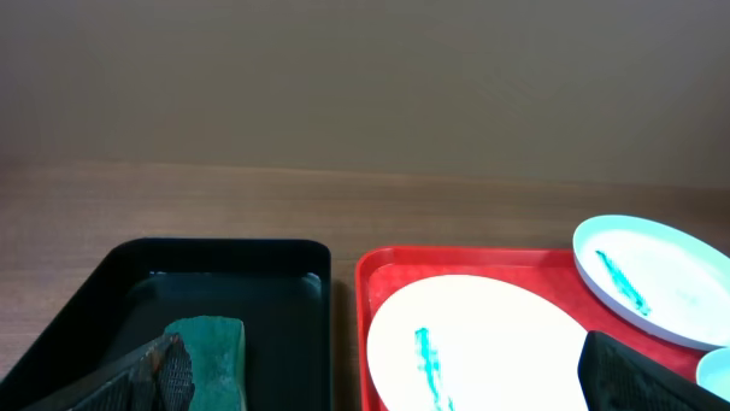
### Does aligning the hand with the white plate @ column 461, row 323 involve moving right?
Yes

### I need the approach-axis distance from the fingertips to the white plate @ column 461, row 323. No need to be exact.
8 inches

### Q: how far are the fingertips from the red tray @ column 539, row 269? No need to be exact.
15 inches

### How far is the green sponge @ column 212, row 334 beyond where the jaws currently end, along the gripper axis? No need to be exact.
5 inches

